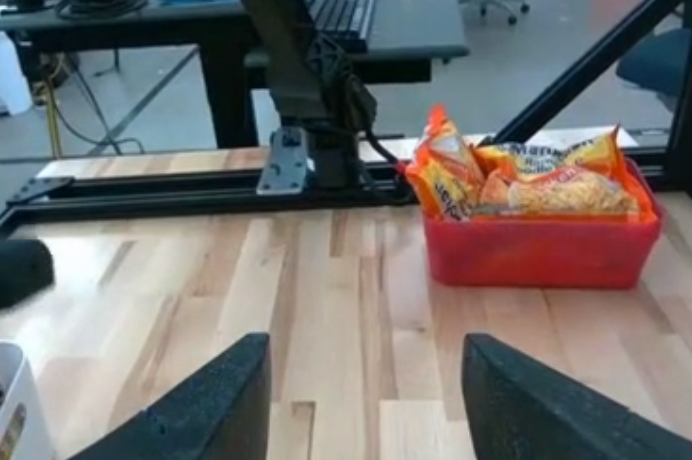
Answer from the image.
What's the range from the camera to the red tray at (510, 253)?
49.4 cm.
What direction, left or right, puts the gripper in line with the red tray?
Right.
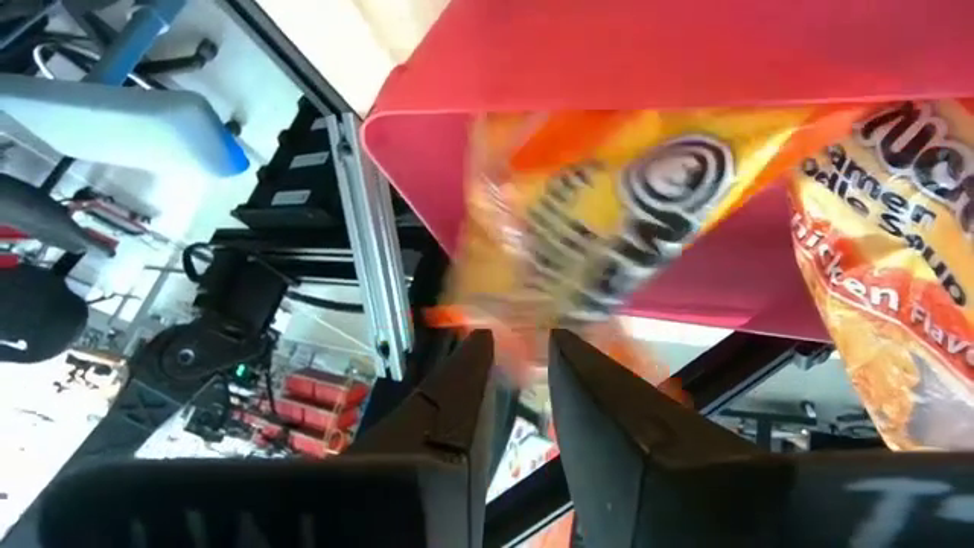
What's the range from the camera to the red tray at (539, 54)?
13.3 cm.
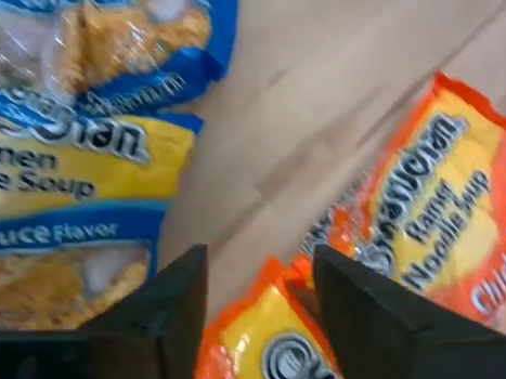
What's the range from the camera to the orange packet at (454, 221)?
13.6 cm.
